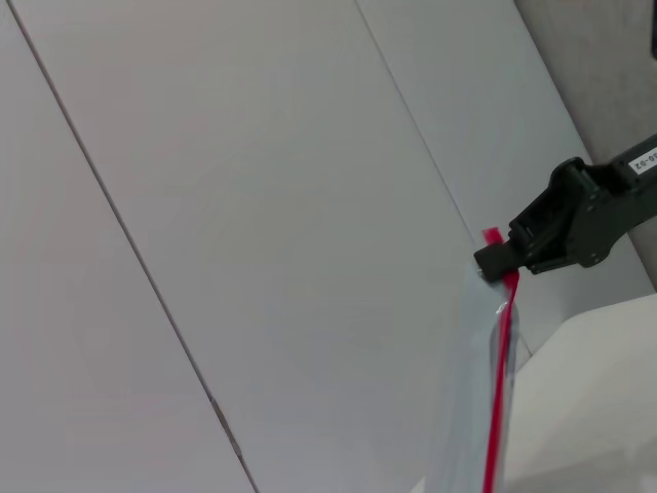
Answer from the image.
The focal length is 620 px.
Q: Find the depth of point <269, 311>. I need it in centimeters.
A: I'd say 56.5 cm.
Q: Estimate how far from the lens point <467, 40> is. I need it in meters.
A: Roughly 0.861 m from the viewpoint.
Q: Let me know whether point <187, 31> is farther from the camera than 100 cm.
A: no
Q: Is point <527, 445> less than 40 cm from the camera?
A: no
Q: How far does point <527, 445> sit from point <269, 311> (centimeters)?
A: ~30.3 cm
